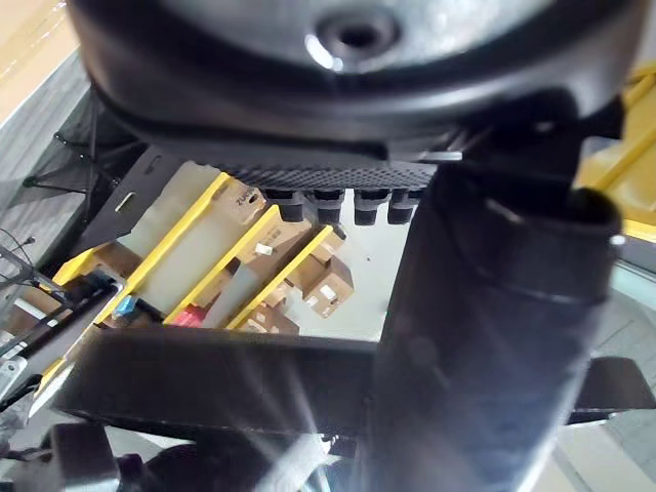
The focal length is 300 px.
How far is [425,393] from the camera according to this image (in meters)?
0.067

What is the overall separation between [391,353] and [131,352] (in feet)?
0.313

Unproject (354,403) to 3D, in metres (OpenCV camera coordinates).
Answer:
(0.005, 0.051, 0.112)

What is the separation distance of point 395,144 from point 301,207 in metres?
0.106

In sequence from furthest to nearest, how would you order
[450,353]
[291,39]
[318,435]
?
[318,435]
[450,353]
[291,39]

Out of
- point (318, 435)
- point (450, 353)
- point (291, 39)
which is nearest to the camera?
point (291, 39)

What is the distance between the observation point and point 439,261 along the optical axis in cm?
5.8

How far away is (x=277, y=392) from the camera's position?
4.39 inches

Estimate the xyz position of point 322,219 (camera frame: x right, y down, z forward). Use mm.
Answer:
(-10, -22, 158)

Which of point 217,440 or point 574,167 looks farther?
point 217,440

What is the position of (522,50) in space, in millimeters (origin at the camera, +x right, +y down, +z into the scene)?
(24, -28, 41)

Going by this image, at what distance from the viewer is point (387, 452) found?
0.085 meters

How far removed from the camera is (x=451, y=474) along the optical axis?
0.076 meters

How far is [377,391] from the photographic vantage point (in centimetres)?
8.3

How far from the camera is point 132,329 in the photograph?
0.117m

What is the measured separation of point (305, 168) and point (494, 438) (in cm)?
6.8

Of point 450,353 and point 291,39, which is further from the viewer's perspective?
point 450,353

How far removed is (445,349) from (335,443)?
8.5 centimetres

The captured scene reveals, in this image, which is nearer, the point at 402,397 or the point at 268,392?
the point at 402,397

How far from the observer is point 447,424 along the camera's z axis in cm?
6.6

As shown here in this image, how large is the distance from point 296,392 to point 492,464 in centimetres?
6.8

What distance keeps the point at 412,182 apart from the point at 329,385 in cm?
7.7

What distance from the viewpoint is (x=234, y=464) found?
12.0 centimetres
